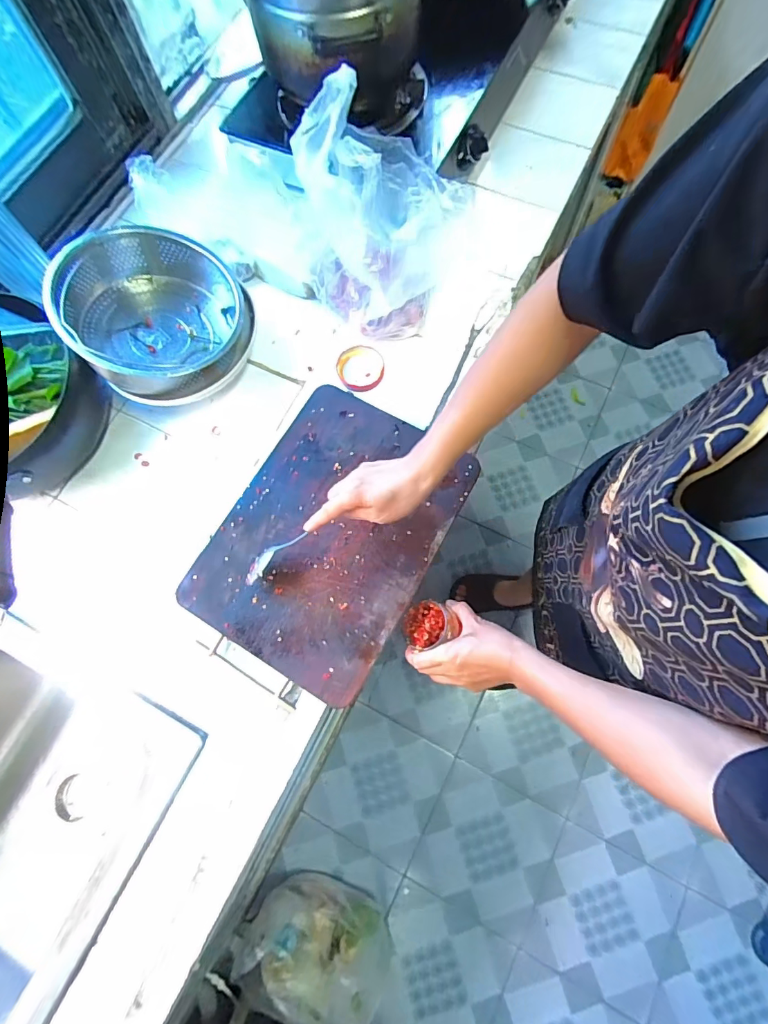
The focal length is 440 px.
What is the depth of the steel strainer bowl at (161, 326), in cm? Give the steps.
Opposite edges: (44, 310), (254, 310)
Actual size ≈ 27.3 cm
Size in the image = 254 − 44 = 210 px
Distance from the camera = focal length × actual size / size in the image = 440 × 27.3 / 210 = 57.2 cm
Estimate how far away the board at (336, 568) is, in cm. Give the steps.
Opposite edges: (397, 418), (257, 658)
Actual size ≈ 35.1 cm
Size in the image = √((397 − 257)² + (658 − 418)²) = 278 px
Distance from the camera = focal length × actual size / size in the image = 440 × 35.1 / 278 = 55.6 cm
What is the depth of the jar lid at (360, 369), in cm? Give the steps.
Opposite edges: (336, 369), (384, 369)
Actual size ≈ 7.0 cm
Size in the image = 384 − 336 = 48 px
Distance from the camera = focal length × actual size / size in the image = 440 × 7.0 / 48 = 64.2 cm
